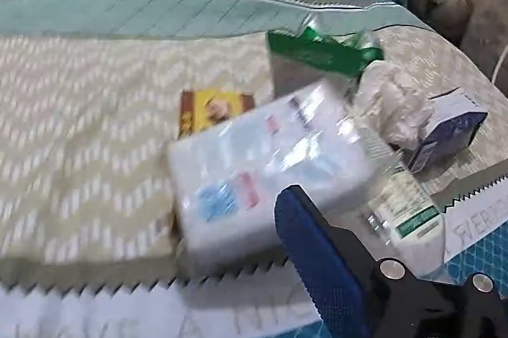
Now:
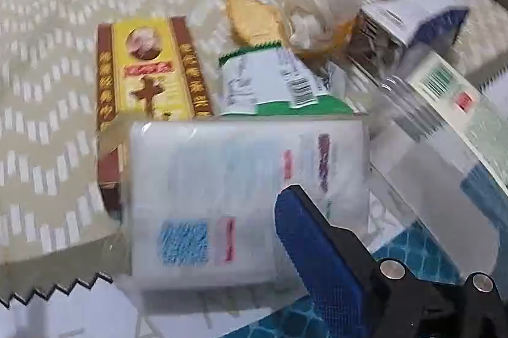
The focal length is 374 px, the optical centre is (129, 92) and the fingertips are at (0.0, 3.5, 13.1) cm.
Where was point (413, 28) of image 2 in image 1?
[433, 127]
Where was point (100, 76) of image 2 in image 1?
[181, 131]
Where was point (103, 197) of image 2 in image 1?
[169, 224]
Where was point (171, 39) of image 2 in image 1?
[240, 111]
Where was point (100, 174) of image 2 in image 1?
[169, 207]
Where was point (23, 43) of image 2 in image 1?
[113, 92]
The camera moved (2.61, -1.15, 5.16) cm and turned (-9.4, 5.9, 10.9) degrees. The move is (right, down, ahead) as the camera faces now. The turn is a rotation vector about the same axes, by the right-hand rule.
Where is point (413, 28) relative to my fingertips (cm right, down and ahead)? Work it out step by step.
Same point in image 1: (433, 127)
Lens distortion: too large to triangulate
Estimated depth ≈ 19.2 cm
Right of the camera ≈ 18.8 cm
Down from the camera ≈ -4.3 cm
From the fingertips = (right, down, depth) - fingertips = (18.8, -4.3, 19.2) - (0.0, 3.5, 13.1) = (18.8, -7.8, 6.1) cm
Would the fingertips close on that exact spot? no
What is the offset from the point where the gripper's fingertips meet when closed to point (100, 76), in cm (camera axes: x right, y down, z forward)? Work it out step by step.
Same point in image 1: (181, 131)
Lens distortion: small
Corrected for the turn = (181, 131) rotated by (9.4, -5.9, -10.9) degrees = (143, 63)
Disparity in x = 143 - 100 = 43 px
Pixels from centre = 143 - 129 = 14 px
Depth = (focal length × move right - pixels from centre × move ahead) / disparity = (374 × 2.61 - 14 × 5.16) / 43 = (976.14 - 72.24) / 43 = 903.9 / 43 = 21.0 cm
Right of the camera = (x - centre x) × depth / focal length = (100 - 129) × 21.0 / 374 = -1.6 cm
Down from the camera = (y - centre y) × depth / focal length = (76 - 92) × 21.0 / 374 = -0.9 cm
From the fingertips = (right, down, depth) - fingertips = (-1.6, -0.9, 21.0) - (0.0, 3.5, 13.1) = (-1.6, -4.4, 7.9) cm
Would the fingertips close on that exact spot? no
